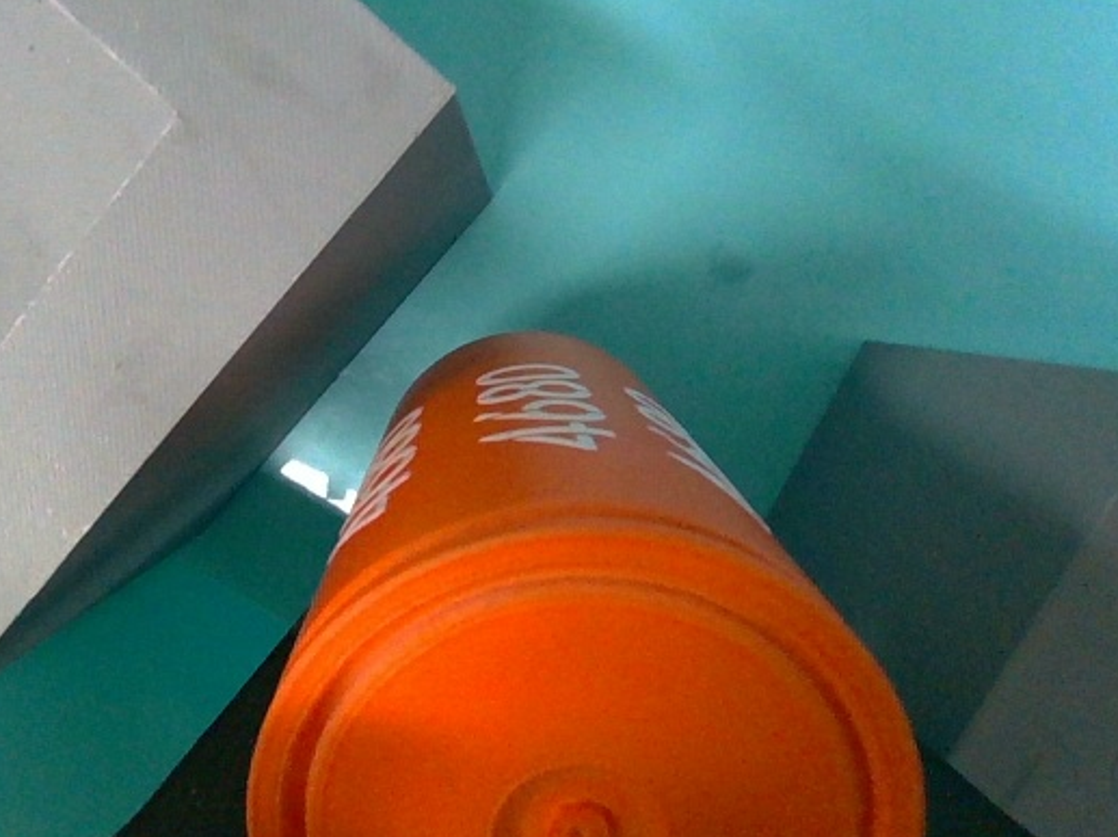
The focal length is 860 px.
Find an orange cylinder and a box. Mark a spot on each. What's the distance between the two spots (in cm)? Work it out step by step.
Orange cylinder: pixel (571, 706), depth ≈ 5.6 cm
Box: pixel (100, 176), depth ≈ 9.9 cm
Offset across the image ≈ 6.7 cm
Depth offset = 9.9 - 5.6 = 4.3 cm
Distance = sqrt(offset across the image^2 + depth offset^2) = sqrt(6.7^2 + 4.3^2) = 8.0 cm
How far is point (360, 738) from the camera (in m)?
0.058
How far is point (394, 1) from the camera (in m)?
0.158
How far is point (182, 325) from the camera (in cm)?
8.9
